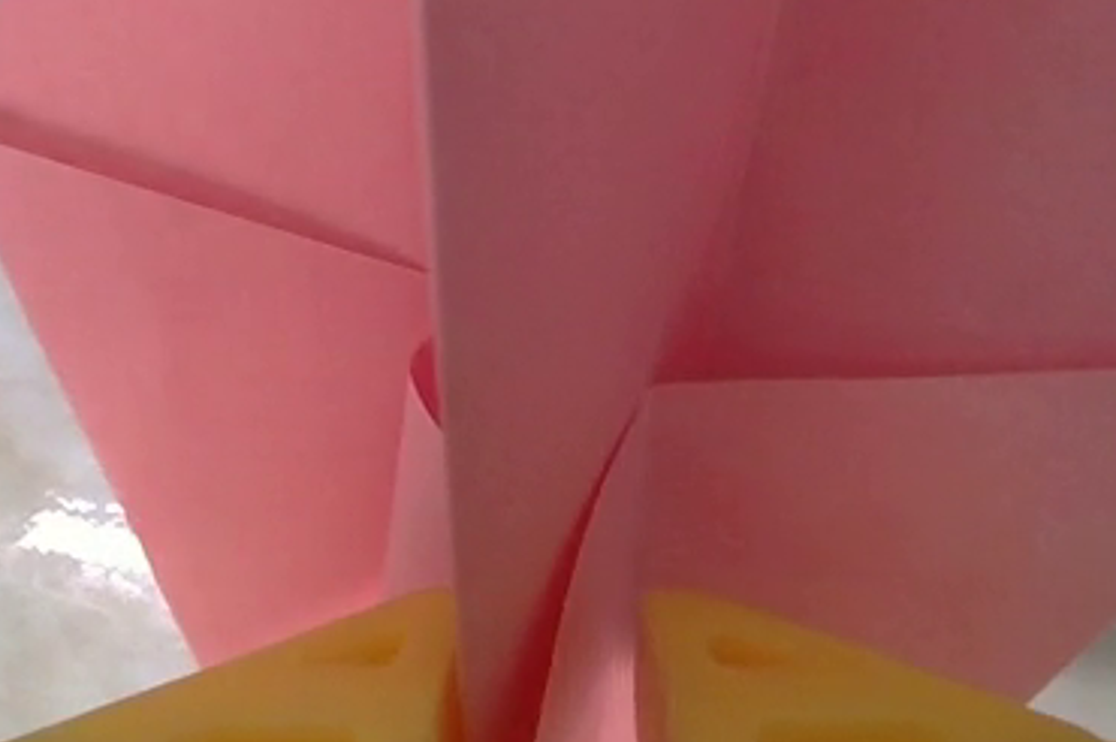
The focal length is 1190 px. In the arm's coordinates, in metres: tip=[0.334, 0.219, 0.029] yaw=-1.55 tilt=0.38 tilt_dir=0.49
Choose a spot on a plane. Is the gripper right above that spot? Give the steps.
Plane: pixel (858, 64)
Where the gripper would land: (560, 644)
Offset right in the picture: about 0.022 m
Offset up in the picture: about 0.046 m
Picture right, in the arm's axes = (cos(yaw), sin(yaw)) = (cos(-1.55), sin(-1.55)) = (0.021, -1.000)
Picture up, in the arm's axes = (-sin(yaw), cos(yaw)) = (1.000, 0.021)
Move = offset right * picture right + offset up * picture up = 0.022 * (0.021, -1.000) + 0.046 * (1.000, 0.021) = (0.046, -0.021) m
Goal = tip + move = (0.334, 0.219) + (0.046, -0.021) = (0.380, 0.198) m
Length of the move = sqrt(0.046^2 + (-0.021)^2) = 0.051 m
Lined up (within 0.02 m)? 0.051 >= 0.02, so no
